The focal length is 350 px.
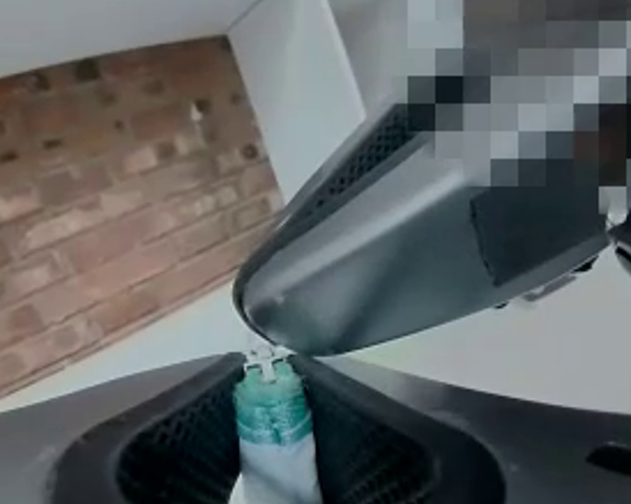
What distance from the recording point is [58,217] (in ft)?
1.488

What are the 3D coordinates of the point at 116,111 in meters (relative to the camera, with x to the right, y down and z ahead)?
(-0.333, -0.230, 0.492)

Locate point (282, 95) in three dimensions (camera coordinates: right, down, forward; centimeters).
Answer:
(-4.8, -24.5, 50.8)

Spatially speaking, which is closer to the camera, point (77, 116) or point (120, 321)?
point (77, 116)

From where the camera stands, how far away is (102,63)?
0.462 m

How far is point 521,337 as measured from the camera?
1.287 ft

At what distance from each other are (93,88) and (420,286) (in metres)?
0.614

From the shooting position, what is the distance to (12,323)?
42.0cm

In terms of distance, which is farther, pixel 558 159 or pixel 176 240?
pixel 176 240

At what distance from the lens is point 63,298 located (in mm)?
471

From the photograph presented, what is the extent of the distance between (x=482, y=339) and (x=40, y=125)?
2.263 feet

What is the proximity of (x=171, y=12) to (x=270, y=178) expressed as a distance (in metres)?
0.399

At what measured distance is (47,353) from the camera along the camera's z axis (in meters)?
0.459

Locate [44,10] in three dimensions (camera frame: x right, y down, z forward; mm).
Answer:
(-272, -239, 234)

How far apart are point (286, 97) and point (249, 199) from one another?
248 millimetres

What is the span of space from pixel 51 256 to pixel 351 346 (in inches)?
21.84

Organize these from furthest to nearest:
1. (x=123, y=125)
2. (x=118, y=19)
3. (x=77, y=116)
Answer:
1. (x=123, y=125)
2. (x=77, y=116)
3. (x=118, y=19)

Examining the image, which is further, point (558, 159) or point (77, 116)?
point (77, 116)

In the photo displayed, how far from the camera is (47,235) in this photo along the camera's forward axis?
44.4 centimetres

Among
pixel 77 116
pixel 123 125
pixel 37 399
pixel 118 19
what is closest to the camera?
pixel 118 19

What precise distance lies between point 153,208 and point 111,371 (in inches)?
10.87

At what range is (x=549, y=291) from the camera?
43.6 centimetres

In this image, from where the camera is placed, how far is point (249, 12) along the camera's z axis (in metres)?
0.460
